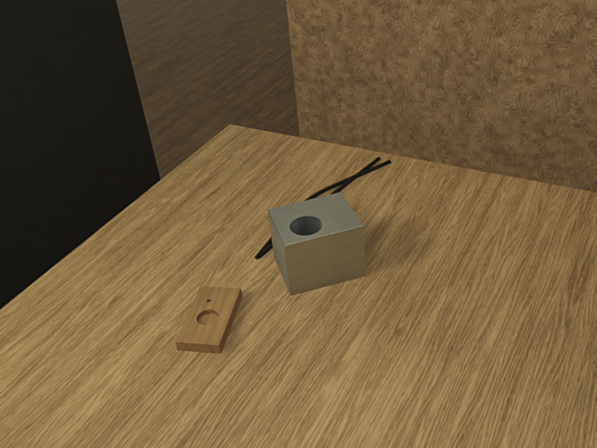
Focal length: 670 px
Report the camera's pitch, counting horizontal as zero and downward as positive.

36°

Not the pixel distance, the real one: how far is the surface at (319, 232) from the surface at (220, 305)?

14 cm

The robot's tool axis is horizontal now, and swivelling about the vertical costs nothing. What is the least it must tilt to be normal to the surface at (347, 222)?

90°

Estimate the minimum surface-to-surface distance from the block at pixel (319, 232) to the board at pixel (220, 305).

5 cm

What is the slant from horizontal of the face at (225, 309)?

0°

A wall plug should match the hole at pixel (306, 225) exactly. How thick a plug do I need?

4 cm

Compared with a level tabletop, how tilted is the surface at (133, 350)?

0°

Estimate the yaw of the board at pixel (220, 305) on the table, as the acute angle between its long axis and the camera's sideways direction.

79°

